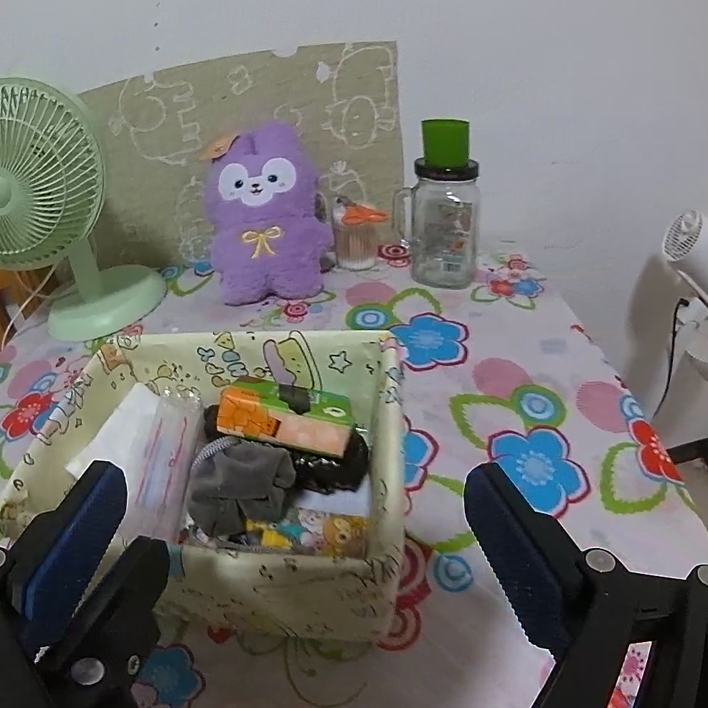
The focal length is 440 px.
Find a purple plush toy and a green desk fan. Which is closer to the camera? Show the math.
Purple plush toy: pixel (267, 246), depth ≈ 47.4 cm
Green desk fan: pixel (16, 171), depth ≈ 33.7 cm
Depths: 33.7 < 47.4
Answer: green desk fan
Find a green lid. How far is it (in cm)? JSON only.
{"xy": [442, 135], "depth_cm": 39.6}
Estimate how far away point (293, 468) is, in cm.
22.2
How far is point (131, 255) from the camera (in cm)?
63.2
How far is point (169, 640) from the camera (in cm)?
20.5
